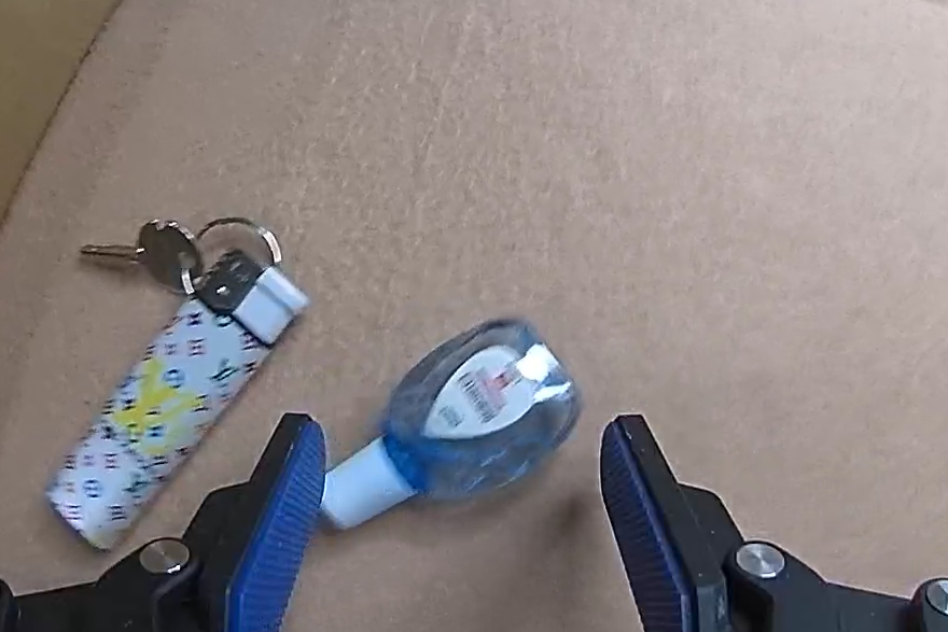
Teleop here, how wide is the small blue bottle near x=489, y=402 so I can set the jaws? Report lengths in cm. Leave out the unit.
2.6
